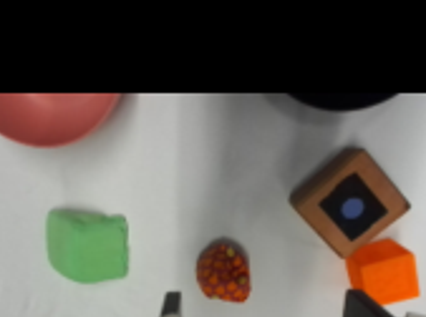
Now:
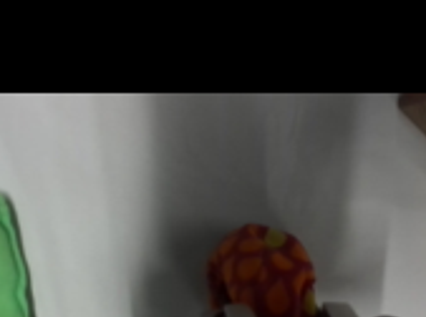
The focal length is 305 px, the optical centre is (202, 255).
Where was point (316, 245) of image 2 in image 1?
[250, 251]
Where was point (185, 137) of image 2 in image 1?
[199, 202]
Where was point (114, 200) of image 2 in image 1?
[168, 223]
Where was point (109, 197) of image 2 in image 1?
[166, 222]
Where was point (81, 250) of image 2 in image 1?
[151, 241]
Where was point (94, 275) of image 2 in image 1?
[155, 252]
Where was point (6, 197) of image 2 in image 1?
[124, 217]
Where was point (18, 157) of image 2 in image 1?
[131, 202]
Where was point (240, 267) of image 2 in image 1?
[213, 259]
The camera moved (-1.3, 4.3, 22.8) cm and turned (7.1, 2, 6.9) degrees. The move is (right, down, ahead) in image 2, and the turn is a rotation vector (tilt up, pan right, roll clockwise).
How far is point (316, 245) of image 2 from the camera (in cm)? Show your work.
Same point in image 1: (250, 251)
Lens distortion: small
Corrected for the turn = (250, 251) rotated by (-7.1, -2, -6.9) degrees = (241, 284)
Disparity in x = 241 - 316 = -75 px
Pixels from centre = 241 - 202 = 39 px
Depth = (focal length * move right - pixels from centre * move ahead) / disparity = (305 * (-1.3) - 39 * 22.8) / (-75) = (-396.5 - 889.2) / (-75) = -1285.7 / (-75) = 17.1 cm
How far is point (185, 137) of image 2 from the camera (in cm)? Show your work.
Same point in image 1: (199, 202)
Lens distortion: small
Corrected for the turn = (199, 202) rotated by (-7.1, -2, -6.9) degrees = (184, 242)
Disparity in y = 242 - 137 = 105 px
Pixels from centre = 242 - 255 = -13 px
Depth = (focal length * move down - pixels from centre * move ahead) / disparity = (305 * 4.3 - (-13) * 22.8) / 105 = (1311.5 - (-296.4)) / 105 = 1607.9 / 105 = 15.3 cm
